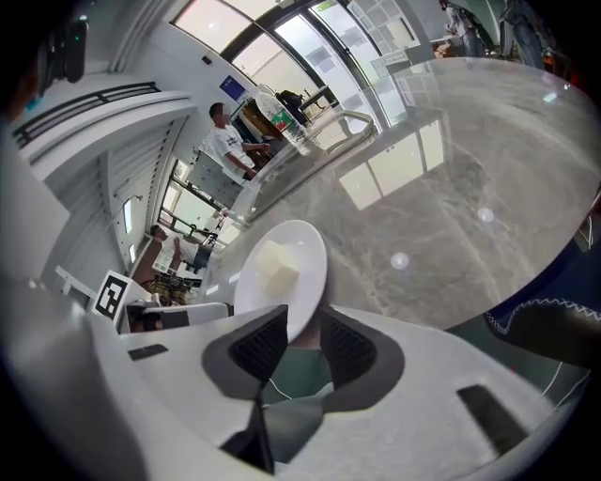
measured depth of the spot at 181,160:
260.5 cm.
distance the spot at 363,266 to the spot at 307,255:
5.9 cm.
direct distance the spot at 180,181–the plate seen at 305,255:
496.8 cm.
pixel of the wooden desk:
Can't see any wooden desk.
